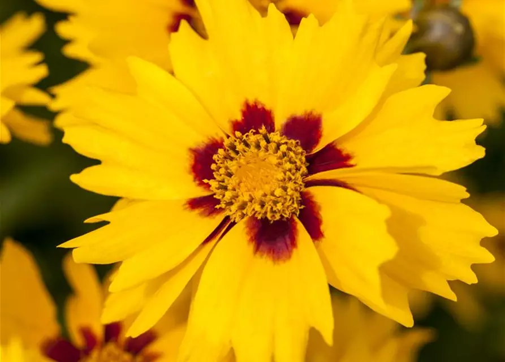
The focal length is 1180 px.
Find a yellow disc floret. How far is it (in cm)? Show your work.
Location: (259, 176)
Edge pixels: (207, 181), (306, 170)
Apparent size = sqrt((306 - 207)**2 + (181 - 170)**2) = 100 px
Actual size ~ 1.2 cm
Depth = focal length * actual size / apparent size = 1180 * 1.2 / 100 = 14.2 cm
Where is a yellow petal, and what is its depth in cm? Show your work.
Location: (142, 233)
Edge pixels: (60, 245), (219, 219)
Apparent size = sqrt((219 - 60)**2 + (245 - 219)**2) = 161 px
Actual size ~ 1.9 cm
Depth = focal length * actual size / apparent size = 1180 * 1.9 / 161 = 13.9 cm
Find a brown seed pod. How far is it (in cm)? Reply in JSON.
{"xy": [443, 38], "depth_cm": 15.5}
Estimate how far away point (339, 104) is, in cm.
13.9
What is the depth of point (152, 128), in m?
0.144
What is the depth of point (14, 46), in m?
0.177
